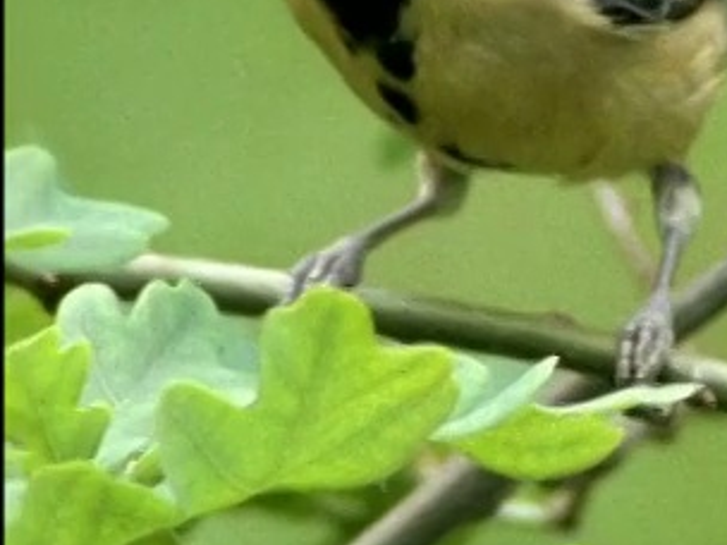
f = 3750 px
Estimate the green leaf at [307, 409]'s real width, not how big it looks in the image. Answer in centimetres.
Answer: 2.3 cm wide.
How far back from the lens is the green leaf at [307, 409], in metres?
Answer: The depth is 0.456 m.
